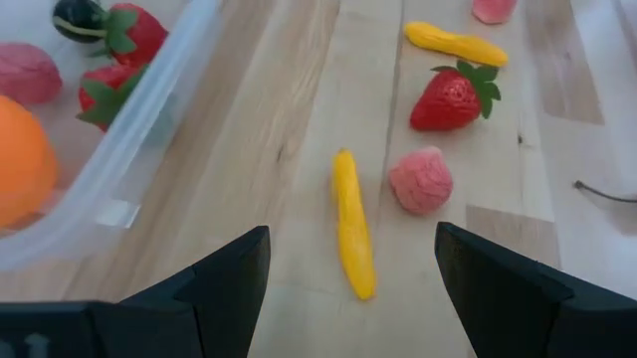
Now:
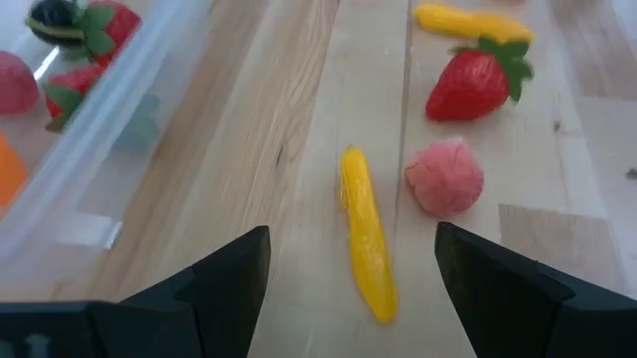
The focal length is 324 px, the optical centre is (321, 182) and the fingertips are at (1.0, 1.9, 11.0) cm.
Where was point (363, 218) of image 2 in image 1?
[351, 212]
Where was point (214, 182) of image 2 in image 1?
[222, 173]
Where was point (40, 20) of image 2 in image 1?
[65, 19]
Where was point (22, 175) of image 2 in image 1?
[55, 161]
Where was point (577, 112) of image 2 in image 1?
[539, 129]
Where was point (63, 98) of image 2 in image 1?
[95, 93]
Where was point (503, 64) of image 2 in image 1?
[476, 85]
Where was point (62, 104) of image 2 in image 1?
[94, 98]
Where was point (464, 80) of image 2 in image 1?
[443, 97]
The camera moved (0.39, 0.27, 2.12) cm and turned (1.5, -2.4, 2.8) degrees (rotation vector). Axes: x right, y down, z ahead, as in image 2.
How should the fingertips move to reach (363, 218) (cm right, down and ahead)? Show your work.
Match in image 1: (351, 212)
Lens distortion: small
Without the rotation = (351, 212) rotated by (-1.5, 2.4, -2.8) degrees = (366, 219)
Shift in x = 366 − 363 = 3 px, too small to triangulate
Depth ≈ 12.2 cm
Right of the camera = (x − centre x) × depth / focal length = (363 − 321) × 12.2 / 324 = 1.6 cm
Down from the camera = (y − centre y) × depth / focal length = (218 − 182) × 12.2 / 324 = 1.4 cm
Offset = (right, down, depth) − fingertips = (1.6, 1.4, 12.2) − (1.0, 1.9, 11.0) = (0.6, -0.5, 1.2) cm
Is that point where the fingertips would close? maybe
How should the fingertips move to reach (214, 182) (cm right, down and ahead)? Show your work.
Match in image 1: (222, 173)
Lens distortion: small
Without the rotation = (222, 173) rotated by (-1.5, 2.4, -2.8) degrees = (237, 186)
Shift in x = 237 − 214 = 23 px
Pixels from centre = 237 − 321 = -84 px
Depth = (focal length × move right − pixels from centre × move ahead) / shift = (324 × 0.39 − (-84) × 2.12) / 23 = (126.36 − (-178.08)) / 23 = 304.44 / 23 = 13.2 cm
Right of the camera = (x − centre x) × depth / focal length = (214 − 321) × 13.2 / 324 = -4.4 cm
Down from the camera = (y − centre y) × depth / focal length = (182 − 182) × 13.2 / 324 = 0.0 cm
Offset = (right, down, depth) − fingertips = (-4.4, 0.0, 13.2) − (1.0, 1.9, 11.0) = (-5.4, -1.9, 2.2) cm
Is that point where the fingertips would close? no
